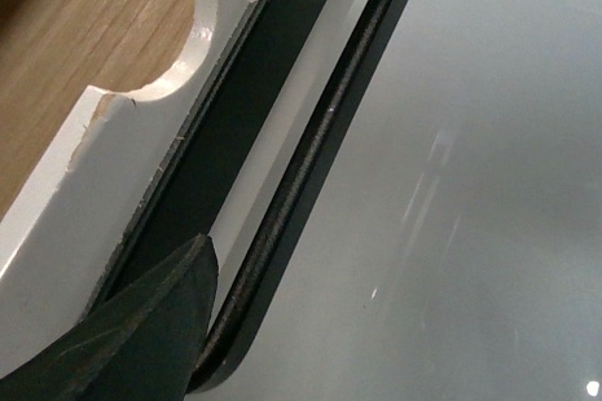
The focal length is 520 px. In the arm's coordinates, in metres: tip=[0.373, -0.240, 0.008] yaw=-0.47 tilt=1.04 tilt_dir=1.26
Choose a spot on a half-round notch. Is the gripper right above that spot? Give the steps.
Half-round notch: at (178, 26)
Spot straight below the gripper: (475, 360)
Error right in the image ≈ -0.095 m
Error up in the image ≈ 0.106 m
Image right, in the arm's axes = (cos(yaw), sin(yaw)) = (cos(-0.47), sin(-0.47)) = (0.892, -0.453)
Image up, in the arm's axes = (-sin(yaw), cos(yaw)) = (0.453, 0.892)
Move = error right × image right + error up × image up = -0.095 × (0.892, -0.453) + 0.106 × (0.453, 0.892) = (-0.037, 0.138) m
New position = tip + move = (0.373, -0.240) + (-0.037, 0.138) = (0.336, -0.102) m
Distance to move = √((-0.037)² + 0.138²) = 0.143 m
Lined up (within 0.02 m)? 0.143 ≥ 0.02, so no
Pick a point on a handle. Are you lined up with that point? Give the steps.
Handle: at (333, 114)
Spot straight below the gripper: (475, 360)
Error right in the image ≈ -0.022 m
Error up in the image ≈ 0.041 m
Image right, in the arm's axes = (cos(yaw), sin(yaw)) = (cos(-0.47), sin(-0.47)) = (0.892, -0.453)
Image up, in the arm's axes = (-sin(yaw), cos(yaw)) = (0.453, 0.892)
Move = error right × image right + error up × image up = -0.022 × (0.892, -0.453) + 0.041 × (0.453, 0.892) = (-0.001, 0.047) m
New position = tip + move = (0.373, -0.240) + (-0.001, 0.047) = (0.372, -0.193) m
Distance to move = √((-0.001)² + 0.047²) = 0.047 m
Lined up (within 0.02 m)? 0.047 ≥ 0.02, so no
